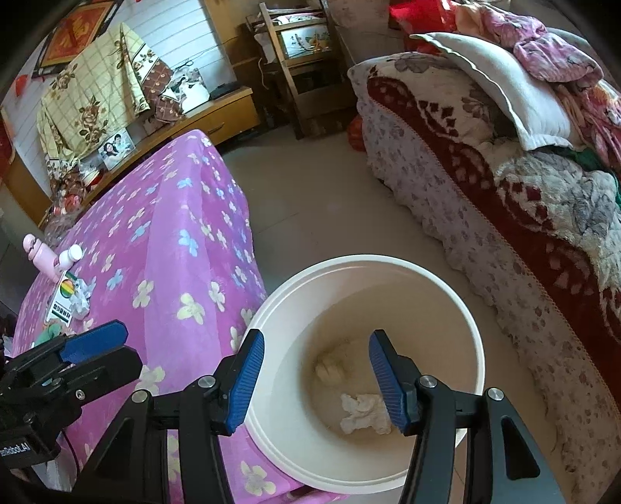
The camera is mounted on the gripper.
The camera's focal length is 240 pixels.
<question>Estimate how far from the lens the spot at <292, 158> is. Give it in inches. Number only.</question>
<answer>46</answer>
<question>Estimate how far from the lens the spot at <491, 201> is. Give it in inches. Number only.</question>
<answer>12</answer>
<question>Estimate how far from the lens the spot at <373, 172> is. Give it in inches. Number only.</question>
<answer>34</answer>
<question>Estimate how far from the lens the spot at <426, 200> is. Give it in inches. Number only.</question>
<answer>23</answer>
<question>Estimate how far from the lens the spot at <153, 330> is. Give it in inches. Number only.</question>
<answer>8</answer>
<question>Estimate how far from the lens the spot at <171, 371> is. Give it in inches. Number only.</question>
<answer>6</answer>
